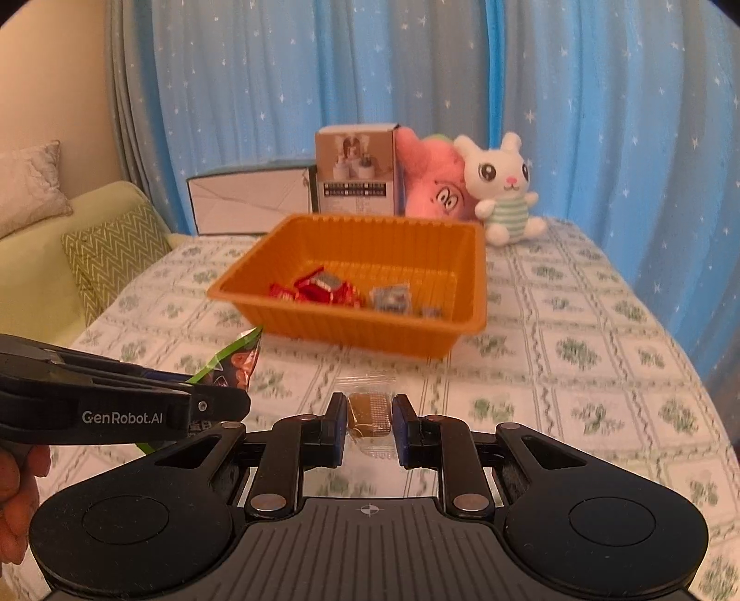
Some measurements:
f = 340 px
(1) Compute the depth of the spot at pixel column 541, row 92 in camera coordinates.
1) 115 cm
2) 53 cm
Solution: 2)
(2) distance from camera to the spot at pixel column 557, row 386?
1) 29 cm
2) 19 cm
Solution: 1)
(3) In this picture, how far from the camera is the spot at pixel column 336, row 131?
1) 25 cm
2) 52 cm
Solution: 2)
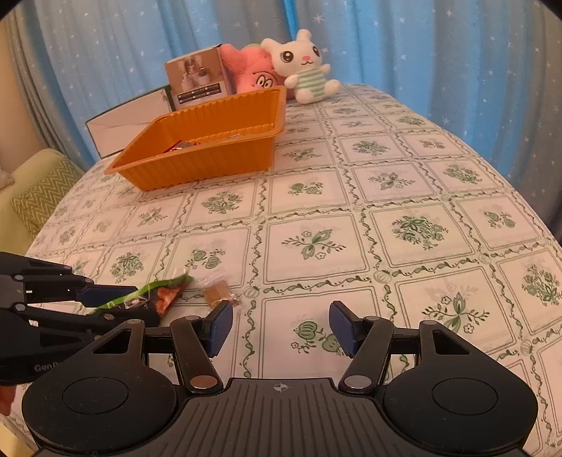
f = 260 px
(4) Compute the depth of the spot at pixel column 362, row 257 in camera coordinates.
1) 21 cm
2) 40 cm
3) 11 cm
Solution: 1)
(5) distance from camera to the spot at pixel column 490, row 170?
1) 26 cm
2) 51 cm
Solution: 1)
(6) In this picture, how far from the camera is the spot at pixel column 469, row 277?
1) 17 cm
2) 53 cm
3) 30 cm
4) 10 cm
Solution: 1)
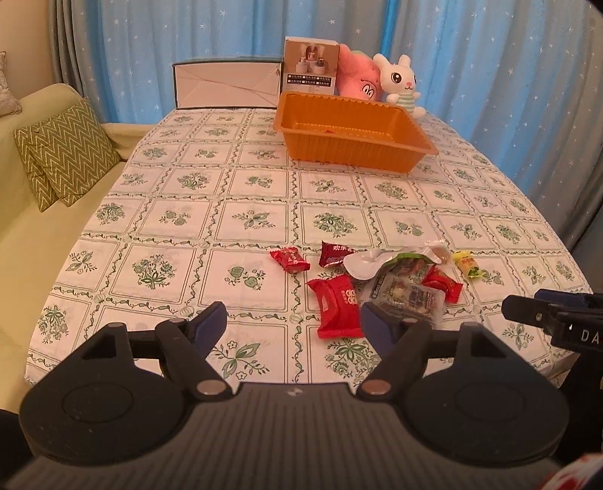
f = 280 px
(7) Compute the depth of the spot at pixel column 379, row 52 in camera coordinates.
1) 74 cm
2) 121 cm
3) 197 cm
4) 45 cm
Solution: 1)
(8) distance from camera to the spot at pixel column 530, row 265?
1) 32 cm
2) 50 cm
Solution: 1)
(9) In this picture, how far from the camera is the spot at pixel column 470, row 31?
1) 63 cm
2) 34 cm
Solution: 1)
